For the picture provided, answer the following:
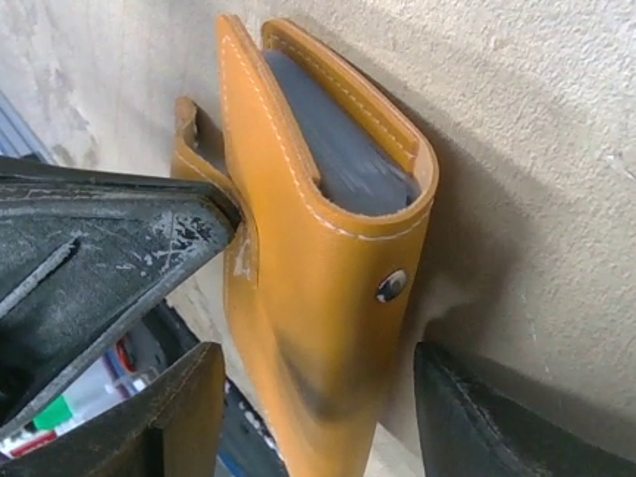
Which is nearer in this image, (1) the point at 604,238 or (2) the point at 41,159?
(1) the point at 604,238

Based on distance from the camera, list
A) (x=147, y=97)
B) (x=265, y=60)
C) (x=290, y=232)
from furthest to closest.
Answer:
(x=147, y=97) → (x=265, y=60) → (x=290, y=232)

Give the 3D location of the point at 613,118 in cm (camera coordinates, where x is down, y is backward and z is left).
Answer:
(-1.7, -9.1, -4.2)

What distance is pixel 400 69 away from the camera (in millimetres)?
123

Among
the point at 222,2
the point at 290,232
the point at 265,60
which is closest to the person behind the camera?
the point at 290,232

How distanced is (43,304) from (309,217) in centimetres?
8.1

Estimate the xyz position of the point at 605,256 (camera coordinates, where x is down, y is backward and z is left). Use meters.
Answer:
(0.003, -0.100, -0.046)

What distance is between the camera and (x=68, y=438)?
0.088m

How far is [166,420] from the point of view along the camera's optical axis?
0.095 metres

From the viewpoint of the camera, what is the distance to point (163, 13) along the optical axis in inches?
7.73

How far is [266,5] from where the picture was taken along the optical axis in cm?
15.1

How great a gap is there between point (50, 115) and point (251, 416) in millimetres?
211

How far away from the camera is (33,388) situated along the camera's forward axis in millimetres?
159

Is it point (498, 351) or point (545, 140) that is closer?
point (545, 140)

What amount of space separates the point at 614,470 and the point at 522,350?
5.1cm

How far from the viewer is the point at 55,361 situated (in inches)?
6.29

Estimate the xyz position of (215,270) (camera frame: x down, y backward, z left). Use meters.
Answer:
(0.013, -0.244, 0.039)

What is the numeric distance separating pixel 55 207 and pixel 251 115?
1.97 inches

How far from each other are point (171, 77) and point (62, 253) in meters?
0.083

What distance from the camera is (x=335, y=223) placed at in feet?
0.348

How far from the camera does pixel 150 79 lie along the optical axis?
22.5 cm

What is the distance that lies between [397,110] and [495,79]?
0.021 m

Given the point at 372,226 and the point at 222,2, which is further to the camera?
the point at 222,2
